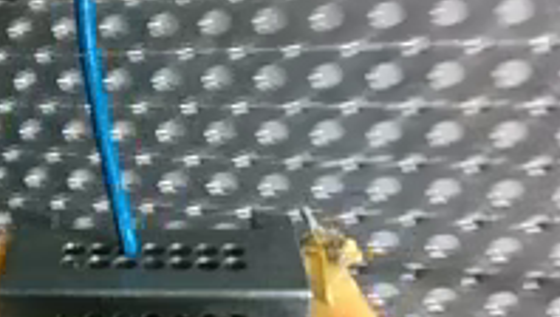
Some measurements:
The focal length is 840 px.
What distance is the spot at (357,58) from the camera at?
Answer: 30.6 centimetres
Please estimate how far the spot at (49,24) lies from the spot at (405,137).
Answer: 14.3 centimetres
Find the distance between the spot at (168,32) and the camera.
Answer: 31.8 centimetres
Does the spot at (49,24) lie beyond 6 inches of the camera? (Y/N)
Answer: Y
